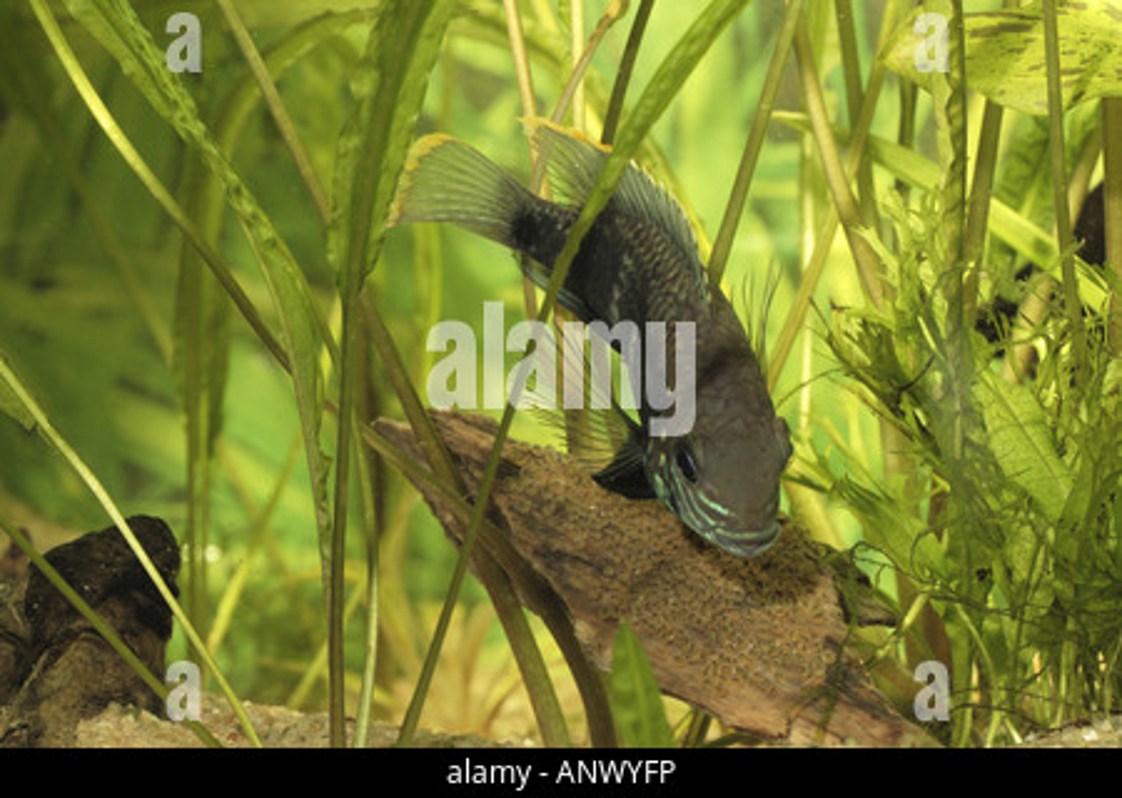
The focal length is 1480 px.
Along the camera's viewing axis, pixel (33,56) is 46.8 cm out.
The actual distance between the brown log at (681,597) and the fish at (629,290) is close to 7.9 cm.
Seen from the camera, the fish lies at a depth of 36.4 cm.
